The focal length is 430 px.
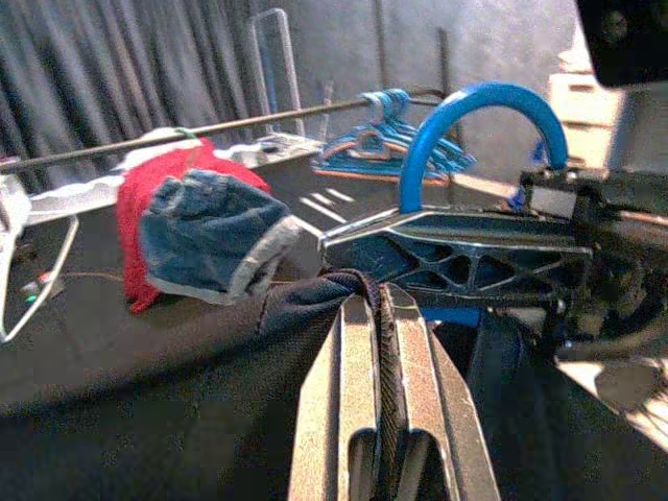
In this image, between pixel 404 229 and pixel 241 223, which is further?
pixel 241 223

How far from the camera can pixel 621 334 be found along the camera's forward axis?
115mm

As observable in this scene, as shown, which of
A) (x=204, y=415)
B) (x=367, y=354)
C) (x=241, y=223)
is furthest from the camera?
(x=241, y=223)

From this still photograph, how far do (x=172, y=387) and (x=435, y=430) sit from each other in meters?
0.072

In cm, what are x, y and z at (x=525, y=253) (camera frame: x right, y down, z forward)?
(4.9, 0.1, 11.0)

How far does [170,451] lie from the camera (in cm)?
10.8

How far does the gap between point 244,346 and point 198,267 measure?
730mm

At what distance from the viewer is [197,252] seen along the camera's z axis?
78.9 cm

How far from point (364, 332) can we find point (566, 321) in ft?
0.224

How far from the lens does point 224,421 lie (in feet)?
0.338

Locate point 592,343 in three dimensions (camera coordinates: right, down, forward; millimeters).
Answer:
(71, 26, 117)

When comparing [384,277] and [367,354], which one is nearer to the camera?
[367,354]

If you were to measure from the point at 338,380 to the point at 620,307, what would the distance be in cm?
9.3

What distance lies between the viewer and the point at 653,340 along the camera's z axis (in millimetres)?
119

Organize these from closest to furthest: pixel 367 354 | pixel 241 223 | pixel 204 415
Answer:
pixel 367 354
pixel 204 415
pixel 241 223

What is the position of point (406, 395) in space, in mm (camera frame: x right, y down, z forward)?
(11, 23, 69)

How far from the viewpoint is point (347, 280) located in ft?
0.333

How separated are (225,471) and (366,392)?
0.052 metres

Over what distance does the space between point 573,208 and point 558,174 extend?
0.038 ft

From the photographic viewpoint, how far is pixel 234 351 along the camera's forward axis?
0.103 m

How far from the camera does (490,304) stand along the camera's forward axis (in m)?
0.116

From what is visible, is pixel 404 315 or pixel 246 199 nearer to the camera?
pixel 404 315

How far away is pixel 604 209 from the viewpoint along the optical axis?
4.93 inches
